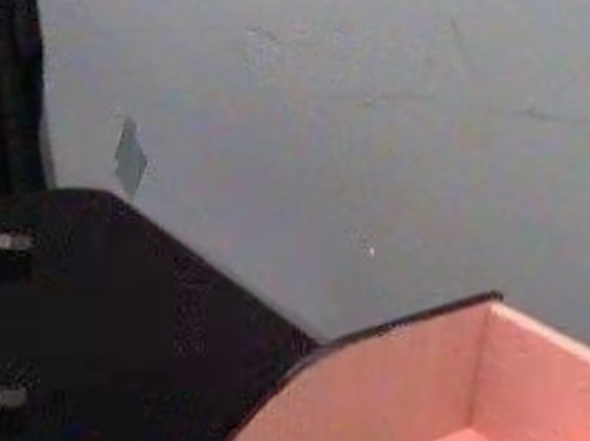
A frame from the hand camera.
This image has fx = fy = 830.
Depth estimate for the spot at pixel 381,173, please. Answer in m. 0.493 meters.
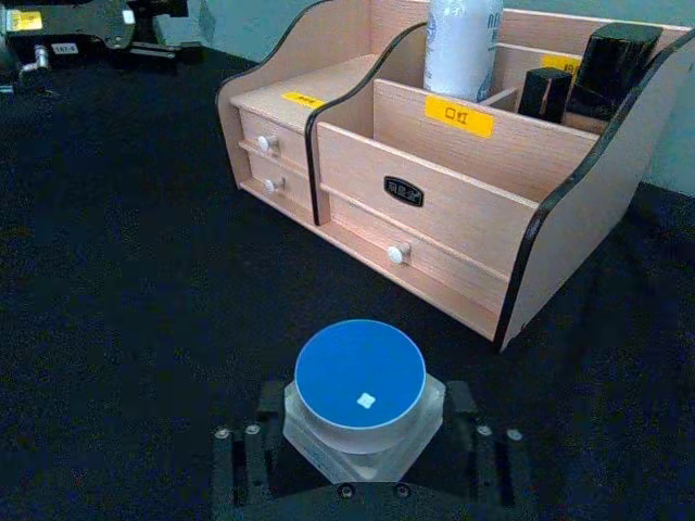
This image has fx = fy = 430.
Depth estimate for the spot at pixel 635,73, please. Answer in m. 0.221 meters.
